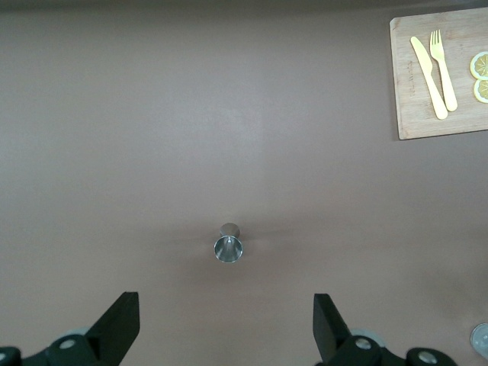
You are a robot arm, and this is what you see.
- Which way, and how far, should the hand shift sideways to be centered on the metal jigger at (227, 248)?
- Left: 2.3 cm.
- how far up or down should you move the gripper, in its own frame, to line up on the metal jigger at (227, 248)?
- Down: 7.4 cm.
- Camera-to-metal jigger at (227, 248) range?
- 50.6 cm.
